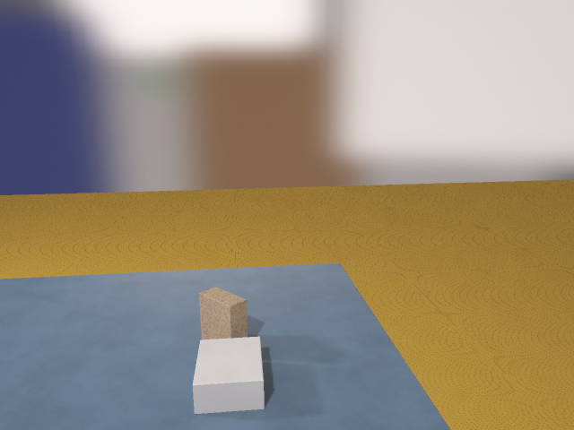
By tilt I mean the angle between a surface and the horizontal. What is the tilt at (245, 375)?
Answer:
0 degrees
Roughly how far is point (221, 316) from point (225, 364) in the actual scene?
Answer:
0.085 metres
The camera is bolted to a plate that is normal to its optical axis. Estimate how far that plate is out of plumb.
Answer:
14 degrees
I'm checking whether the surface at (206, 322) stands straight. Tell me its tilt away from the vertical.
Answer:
0 degrees
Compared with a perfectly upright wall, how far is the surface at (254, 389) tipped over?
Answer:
0 degrees
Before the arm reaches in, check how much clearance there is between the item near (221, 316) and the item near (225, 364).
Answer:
0.012 metres
